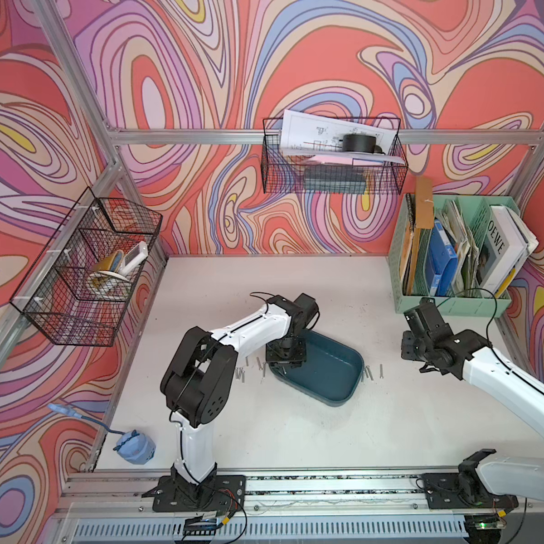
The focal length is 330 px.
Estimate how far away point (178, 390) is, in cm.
51.1
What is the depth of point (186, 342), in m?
0.522
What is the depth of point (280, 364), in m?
0.823
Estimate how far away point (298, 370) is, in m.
0.936
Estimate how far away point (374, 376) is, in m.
0.933
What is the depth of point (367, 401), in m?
0.897
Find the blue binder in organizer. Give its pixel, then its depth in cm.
(442, 271), 95.5 cm
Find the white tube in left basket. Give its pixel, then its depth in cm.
(133, 258), 75.5 cm
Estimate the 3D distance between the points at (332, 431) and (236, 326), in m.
0.440
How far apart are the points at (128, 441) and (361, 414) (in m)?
0.557
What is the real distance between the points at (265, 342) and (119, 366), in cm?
62.0
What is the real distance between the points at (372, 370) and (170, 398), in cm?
58.7
